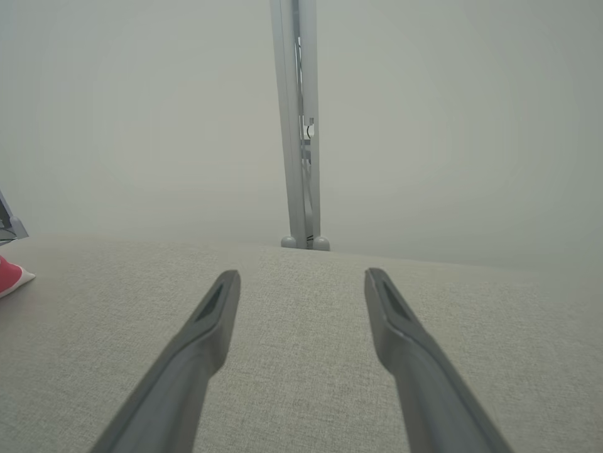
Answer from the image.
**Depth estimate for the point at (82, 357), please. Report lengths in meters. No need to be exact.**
About 0.25 m from the camera.

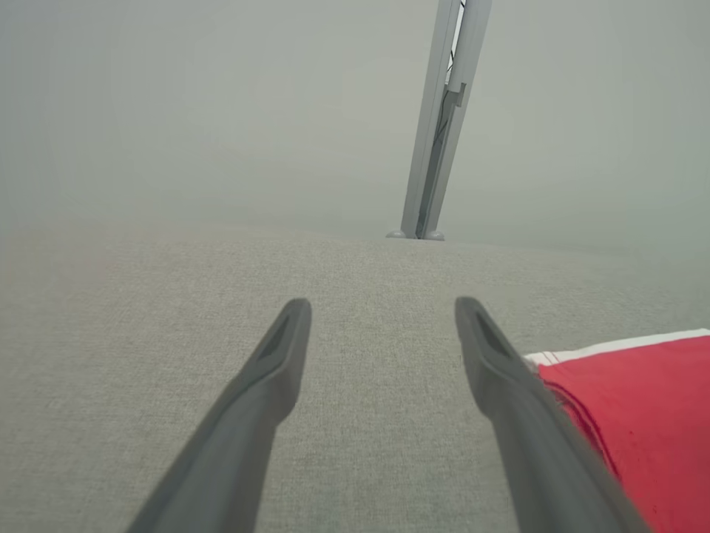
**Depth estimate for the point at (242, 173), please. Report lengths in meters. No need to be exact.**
About 0.64 m from the camera.

